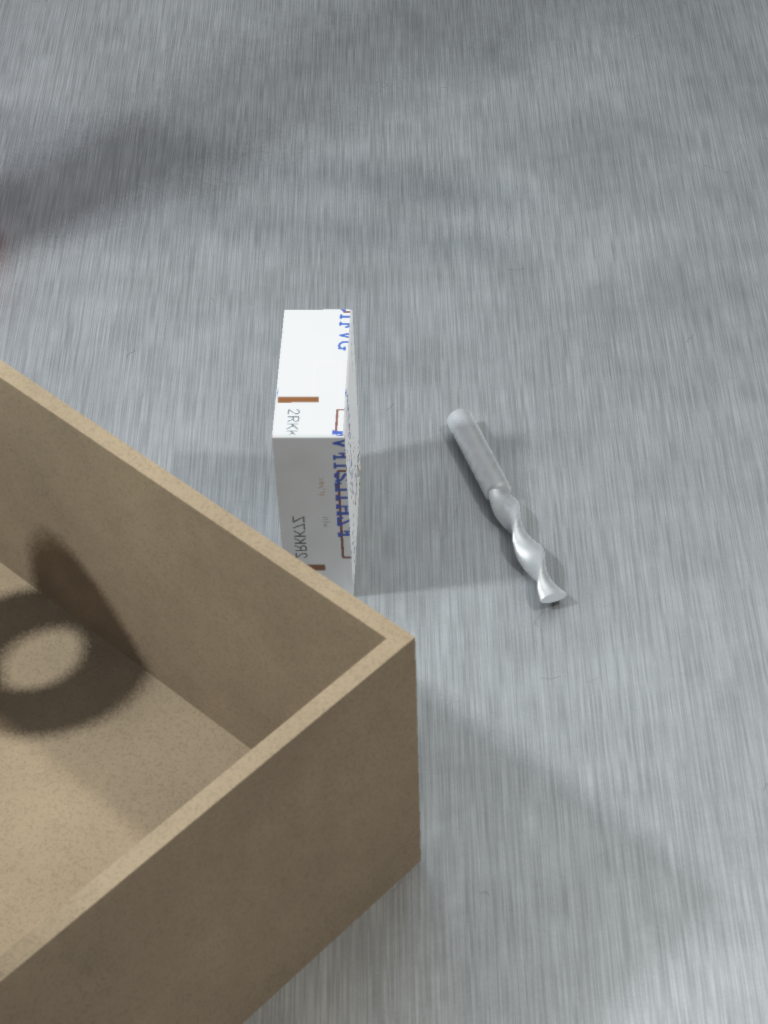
Operator: Measure the straight-line distance from the spot at pixel (198, 914) to the spot at pixel (263, 855). I need it in cm.
Robot: 2.8 cm
Operator: Figure out whether the spot at pixel (547, 600) or the spot at pixel (263, 855) is nearer the camera.
Robot: the spot at pixel (263, 855)
Operator: The spot at pixel (26, 649) to the box at (318, 442), how far in cm?
Robot: 14.7 cm
